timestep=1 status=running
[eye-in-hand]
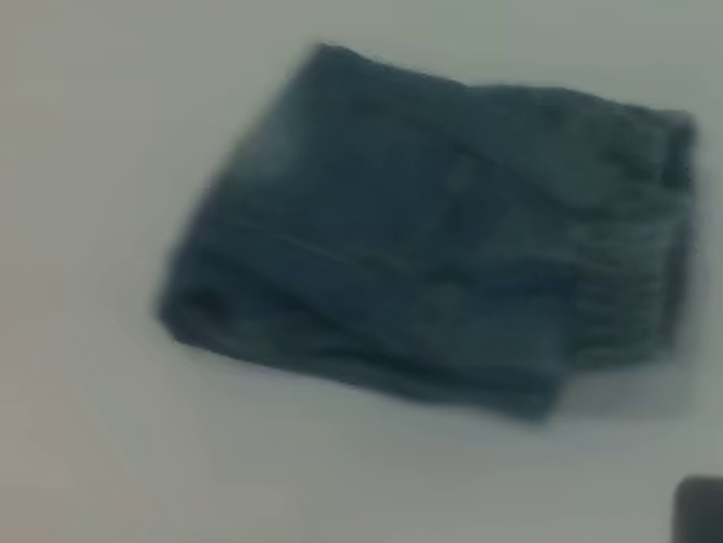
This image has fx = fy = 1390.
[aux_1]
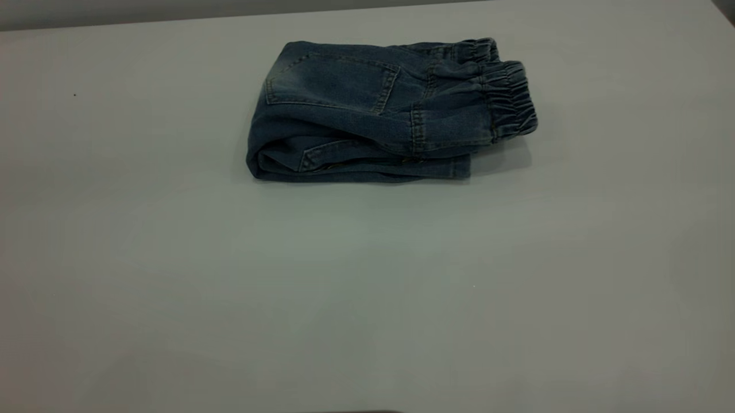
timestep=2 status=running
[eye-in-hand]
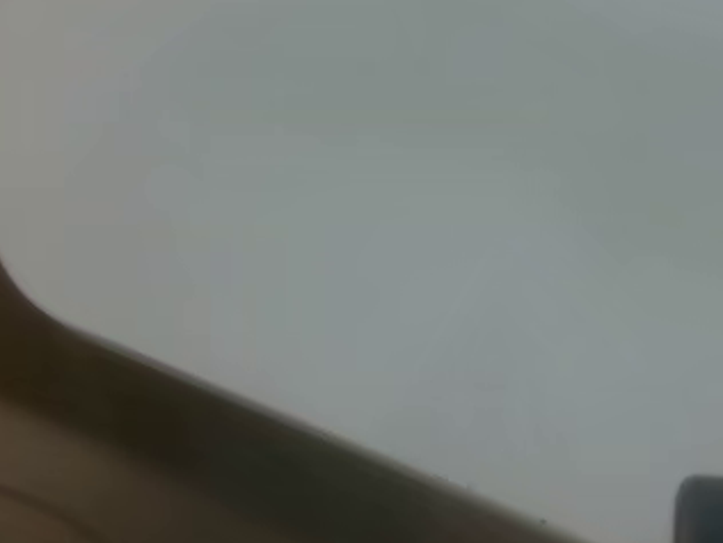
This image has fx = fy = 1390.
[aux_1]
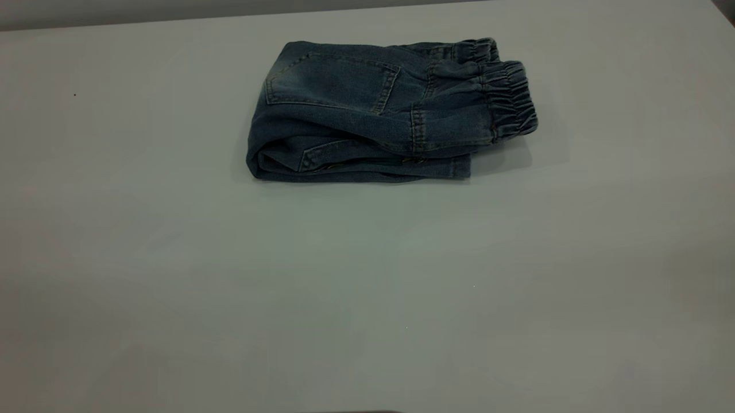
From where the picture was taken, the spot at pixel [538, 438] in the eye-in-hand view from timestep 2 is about 38.0 cm away.
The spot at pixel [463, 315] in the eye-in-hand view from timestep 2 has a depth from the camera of 39.2 cm.
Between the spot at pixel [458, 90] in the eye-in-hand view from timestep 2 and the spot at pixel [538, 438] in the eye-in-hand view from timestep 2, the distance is 10.4 cm.
